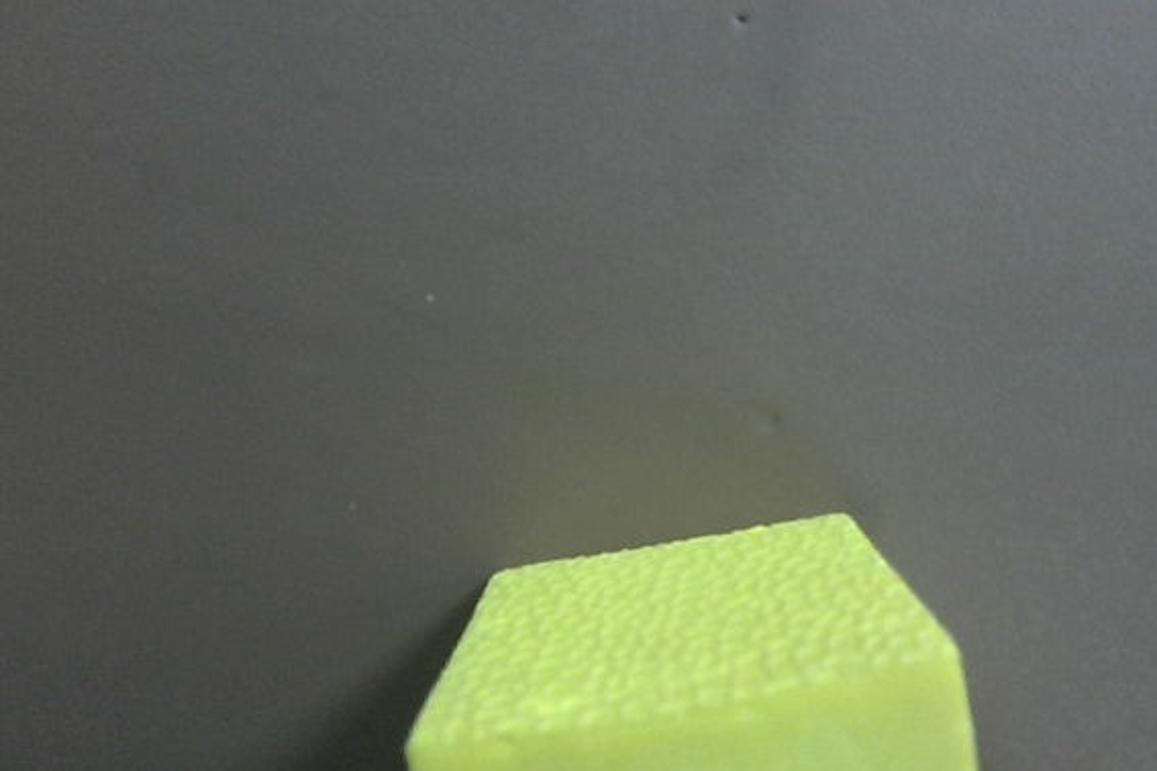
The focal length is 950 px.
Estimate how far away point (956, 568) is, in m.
0.160
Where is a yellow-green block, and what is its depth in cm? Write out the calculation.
Pixel: (745, 696)
Edges: (435, 688), (964, 688)
Apparent size = 964 - 435 = 529 px
Real size: about 6.1 cm
Distance = focal length * real size / apparent size = 950 * 6.1 / 529 = 11.0 cm
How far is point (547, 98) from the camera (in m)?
0.153
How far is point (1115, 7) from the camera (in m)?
0.152
